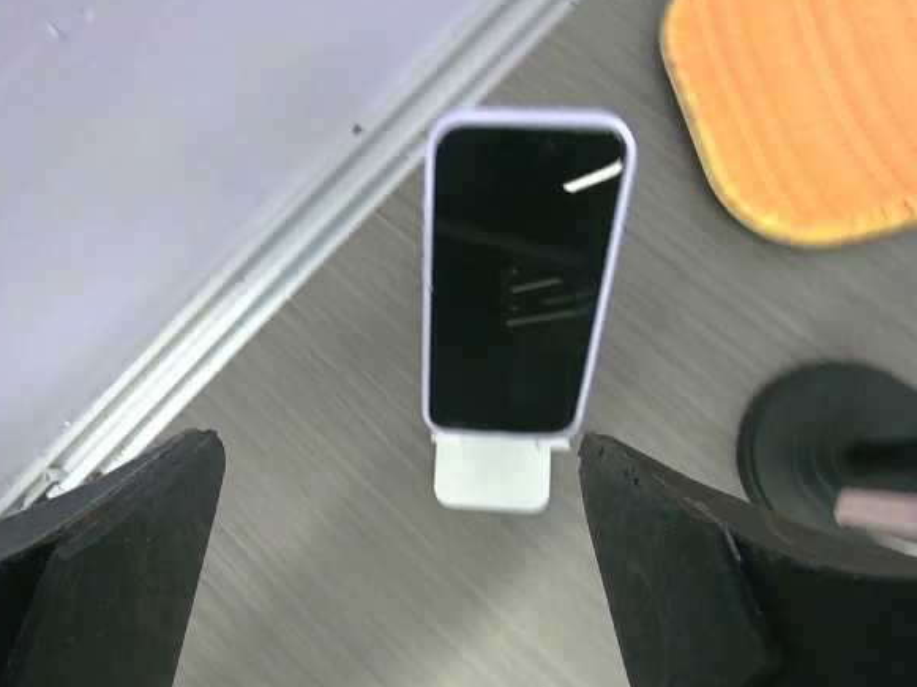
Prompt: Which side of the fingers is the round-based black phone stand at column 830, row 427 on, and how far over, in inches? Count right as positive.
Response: 9.2

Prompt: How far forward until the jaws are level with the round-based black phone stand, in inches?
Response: 4.3

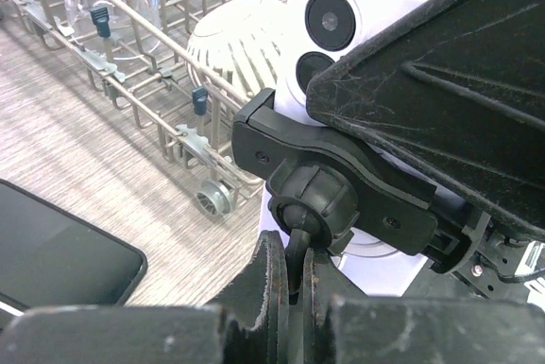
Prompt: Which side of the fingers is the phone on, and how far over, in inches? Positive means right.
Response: -7.0

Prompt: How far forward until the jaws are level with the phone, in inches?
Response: 2.4

